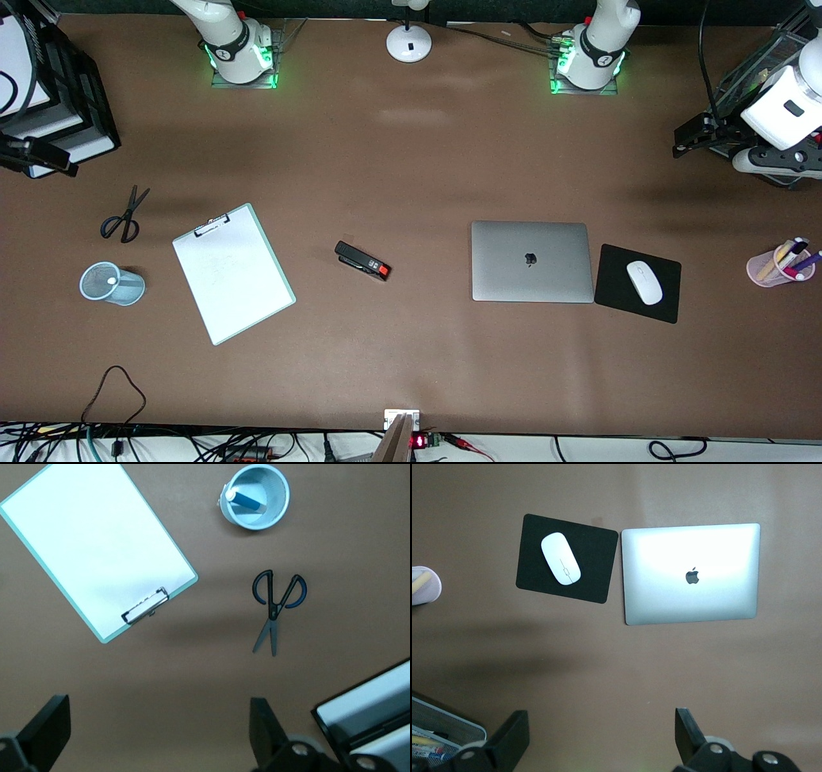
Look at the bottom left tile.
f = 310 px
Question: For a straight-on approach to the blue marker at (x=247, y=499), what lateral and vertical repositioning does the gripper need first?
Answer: right by 0.110 meters, then up by 0.163 meters

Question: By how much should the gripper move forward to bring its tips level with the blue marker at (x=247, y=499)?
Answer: 0.311 meters

